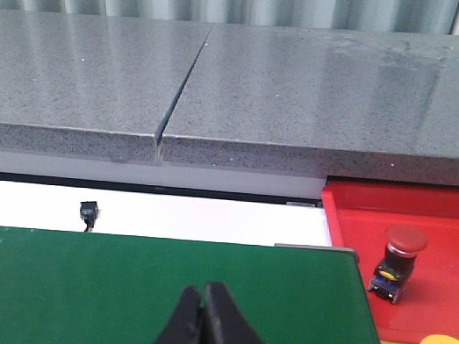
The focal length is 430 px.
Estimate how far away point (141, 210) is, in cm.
57.2
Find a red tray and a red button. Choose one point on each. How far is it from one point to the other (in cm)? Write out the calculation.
Red tray: at (442, 302), depth ≈ 45.1 cm
Red button: at (407, 239), depth ≈ 41.5 cm
Offset in the image plane ≈ 8.7 cm
Depth offset = 45.1 - 41.5 = 3.6 cm
Distance = sqrt(offset in the image plane^2 + depth offset^2) = sqrt(8.7^2 + 3.6^2) = 9.4 cm
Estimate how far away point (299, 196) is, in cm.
58.8
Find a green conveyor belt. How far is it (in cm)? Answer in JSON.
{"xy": [77, 302], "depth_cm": 35.1}
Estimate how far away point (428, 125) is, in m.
0.59
